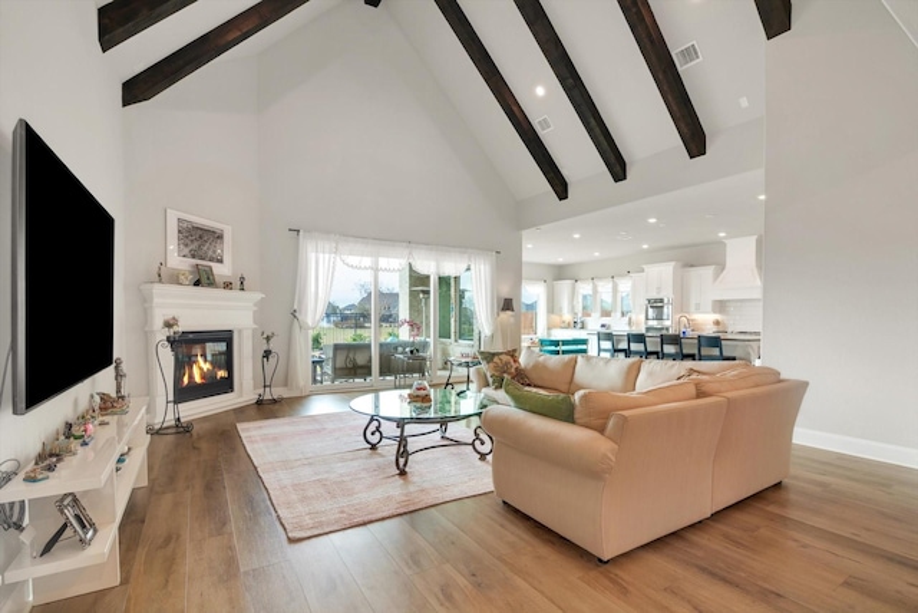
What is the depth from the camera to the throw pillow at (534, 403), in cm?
248.2
